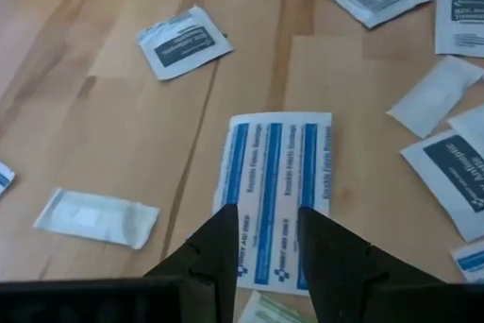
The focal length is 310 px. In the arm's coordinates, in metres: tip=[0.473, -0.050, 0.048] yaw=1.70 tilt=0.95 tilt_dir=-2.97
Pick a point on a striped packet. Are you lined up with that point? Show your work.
Striped packet: at (275, 198)
Where the gripper would land if lowered straight down: (271, 246)
Gap right in the picture ≈ 0.003 m
Gap up in the picture ≈ 0.023 m
Picture right, in the arm's axes = (cos(yaw), sin(yaw)) = (cos(1.70), sin(1.70)) = (-0.129, 0.992)
Picture up, in the arm's axes = (-sin(yaw), cos(yaw)) = (-0.992, -0.129)
Move = gap right × picture right + gap up × picture up = 0.003 × (-0.129, 0.992) + 0.023 × (-0.992, -0.129) = (-0.023, 0.000) m
New position = tip + move = (0.473, -0.050) + (-0.023, 0.000) = (0.450, -0.050) m
Distance to move = √((-0.023)² + 0.000²) = 0.023 m
Lined up (within 0.02 m)? 0.023 ≥ 0.02, so no
